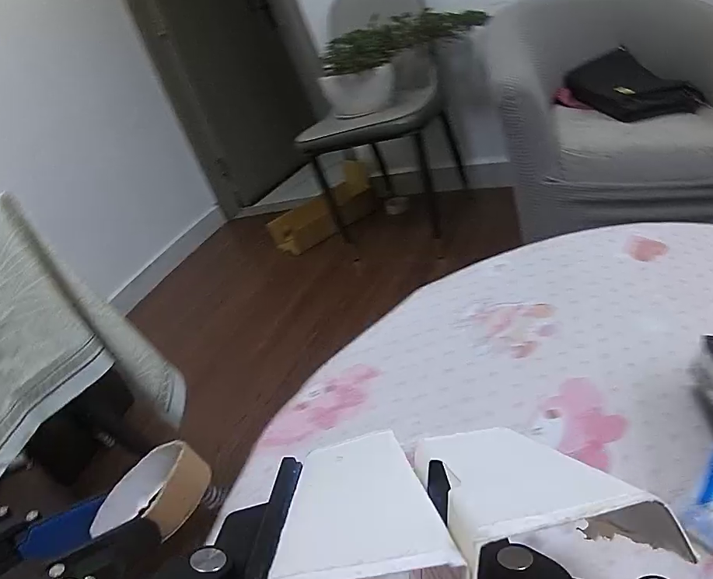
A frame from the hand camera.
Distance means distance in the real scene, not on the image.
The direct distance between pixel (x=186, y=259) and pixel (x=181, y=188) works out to 1.2 ft.
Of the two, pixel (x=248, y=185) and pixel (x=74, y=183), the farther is pixel (x=248, y=185).
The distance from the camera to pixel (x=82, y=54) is 5.4 ft.
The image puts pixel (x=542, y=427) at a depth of 0.7 ft.
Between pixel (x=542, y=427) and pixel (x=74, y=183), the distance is 6.6 ft.
